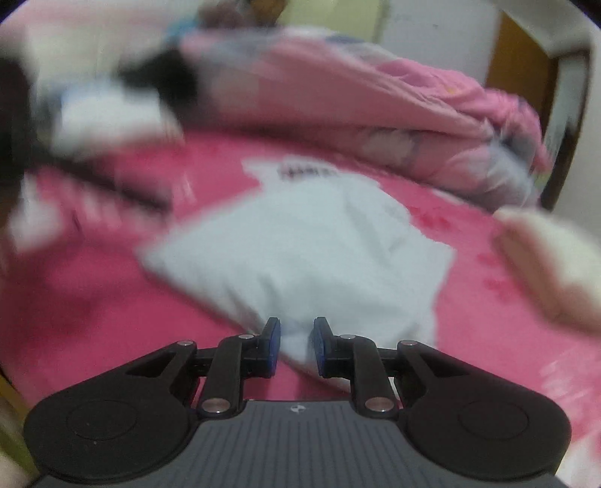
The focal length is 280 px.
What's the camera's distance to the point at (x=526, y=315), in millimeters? 264 millimeters
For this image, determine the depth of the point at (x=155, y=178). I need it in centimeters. 37.3 centimeters
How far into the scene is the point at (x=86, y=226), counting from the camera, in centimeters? 22.9 centimeters
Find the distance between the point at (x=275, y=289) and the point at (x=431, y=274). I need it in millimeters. 155 millimeters
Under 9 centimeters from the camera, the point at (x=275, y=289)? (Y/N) N
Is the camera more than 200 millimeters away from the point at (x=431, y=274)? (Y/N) Y
